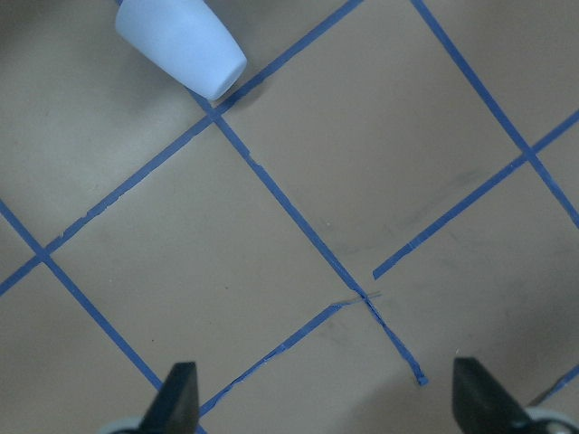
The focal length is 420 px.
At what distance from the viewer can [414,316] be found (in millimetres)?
468

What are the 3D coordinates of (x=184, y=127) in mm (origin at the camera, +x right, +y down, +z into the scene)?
(-113, -96, 445)

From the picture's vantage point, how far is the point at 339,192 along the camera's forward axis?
1.488ft

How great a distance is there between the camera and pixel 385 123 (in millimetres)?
448

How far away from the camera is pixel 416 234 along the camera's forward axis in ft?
1.508

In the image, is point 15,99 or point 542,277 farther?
point 542,277

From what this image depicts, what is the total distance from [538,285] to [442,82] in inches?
9.78

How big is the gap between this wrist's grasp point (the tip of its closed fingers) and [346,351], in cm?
32.7

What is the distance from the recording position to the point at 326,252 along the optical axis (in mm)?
460

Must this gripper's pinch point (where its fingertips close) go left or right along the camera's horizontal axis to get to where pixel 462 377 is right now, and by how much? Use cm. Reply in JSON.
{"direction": "right", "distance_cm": 4.4}

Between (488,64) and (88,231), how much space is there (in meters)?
0.463

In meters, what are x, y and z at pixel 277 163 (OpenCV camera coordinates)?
(-0.014, -0.059, 0.450)

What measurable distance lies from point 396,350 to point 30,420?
1.380 ft

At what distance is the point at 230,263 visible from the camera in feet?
1.505

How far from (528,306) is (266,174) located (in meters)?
0.328

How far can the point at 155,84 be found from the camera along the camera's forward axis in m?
0.440

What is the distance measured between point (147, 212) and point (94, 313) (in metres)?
0.127

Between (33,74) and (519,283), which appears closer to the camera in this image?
(33,74)

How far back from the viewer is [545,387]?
18.87 inches

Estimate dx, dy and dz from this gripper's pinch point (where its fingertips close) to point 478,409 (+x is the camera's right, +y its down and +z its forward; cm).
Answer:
(4.4, 0.0, -3.5)

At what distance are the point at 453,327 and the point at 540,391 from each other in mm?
129

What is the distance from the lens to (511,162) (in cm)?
45.4

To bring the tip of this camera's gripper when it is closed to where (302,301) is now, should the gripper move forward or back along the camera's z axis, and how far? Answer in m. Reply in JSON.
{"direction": "forward", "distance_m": 0.304}

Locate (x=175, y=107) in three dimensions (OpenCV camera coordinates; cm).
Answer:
(-12.1, -11.8, 44.3)
